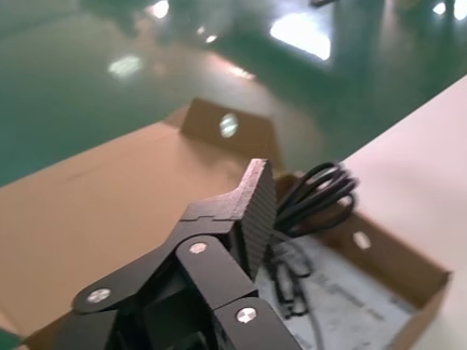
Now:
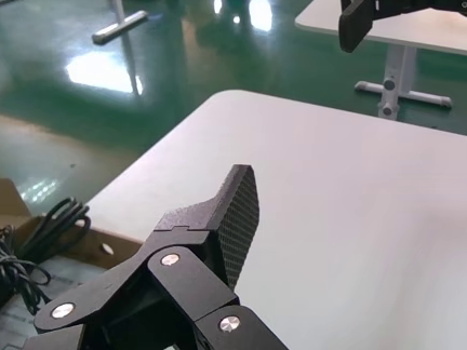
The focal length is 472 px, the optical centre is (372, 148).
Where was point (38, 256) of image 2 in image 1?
[287, 228]
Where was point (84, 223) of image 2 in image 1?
[349, 202]
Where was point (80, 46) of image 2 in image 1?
[297, 6]
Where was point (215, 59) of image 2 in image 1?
[415, 41]
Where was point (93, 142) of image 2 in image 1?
[292, 97]
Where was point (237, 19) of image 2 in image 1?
[442, 6]
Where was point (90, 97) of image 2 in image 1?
[292, 54]
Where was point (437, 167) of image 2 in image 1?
out of view
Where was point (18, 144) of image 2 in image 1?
[230, 84]
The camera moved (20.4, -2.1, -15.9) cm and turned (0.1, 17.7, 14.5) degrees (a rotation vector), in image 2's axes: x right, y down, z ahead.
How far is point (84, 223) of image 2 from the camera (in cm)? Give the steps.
Match in image 1: (349, 202)
Lens distortion: small
Corrected for the turn = (349, 202) rotated by (-0.1, -17.7, -14.5) degrees = (213, 230)
Shift in x = 213 - 84 = 129 px
Pixels from centre = 213 - 372 = -159 px
Depth = (focal length × move right - pixels from centre × move ahead) / shift = (472 × 20.4 - (-159) × (-15.9)) / 129 = (9628.8 - 2528.1) / 129 = 7100.7 / 129 = 55.0 cm
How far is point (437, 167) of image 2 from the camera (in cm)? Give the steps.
Match in image 1: out of view, so can't triangulate
Depth by eye ≈ 80.4 cm
